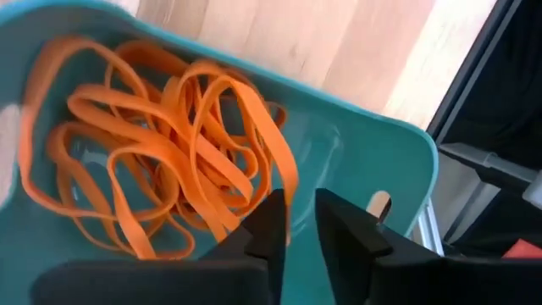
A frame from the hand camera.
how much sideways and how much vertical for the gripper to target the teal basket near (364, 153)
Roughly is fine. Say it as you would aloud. right by thirty-nine millimetres, up by six millimetres
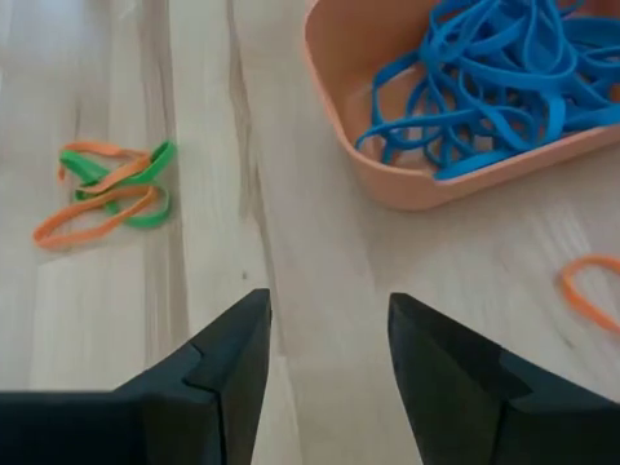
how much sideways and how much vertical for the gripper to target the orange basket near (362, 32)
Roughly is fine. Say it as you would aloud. right by twenty-three millimetres, up by seventy-seven millimetres
